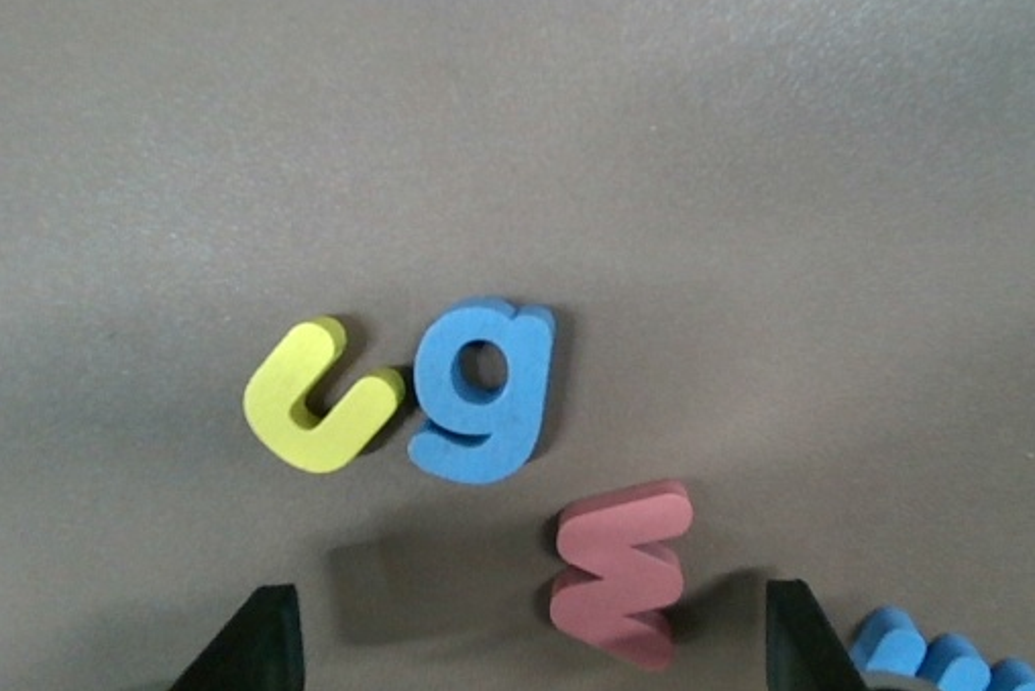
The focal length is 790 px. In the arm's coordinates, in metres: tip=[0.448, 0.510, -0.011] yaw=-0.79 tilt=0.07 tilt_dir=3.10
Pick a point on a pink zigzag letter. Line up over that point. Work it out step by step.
Pink zigzag letter: pixel (608, 600)
Where the gripper would land: (535, 594)
Gap right in the picture ≈ 0.016 m
Gap up in the picture ≈ 0.006 m
Picture right, in the arm's axes = (cos(yaw), sin(yaw)) = (cos(-0.79), sin(-0.79)) = (0.704, -0.710)
Picture up, in the arm's axes = (-sin(yaw), cos(yaw)) = (0.710, 0.704)
Move = gap right × picture right + gap up × picture up = 0.016 × (0.704, -0.710) + 0.006 × (0.710, 0.704) = (0.016, -0.007) m
Goal = tip + move = (0.448, 0.510) + (0.016, -0.007) = (0.464, 0.503) m
Distance to move = √(0.016² + (-0.007)²) = 0.017 m
Lined up before moving (within 0.02 m)? 0.017 < 0.02, so yes
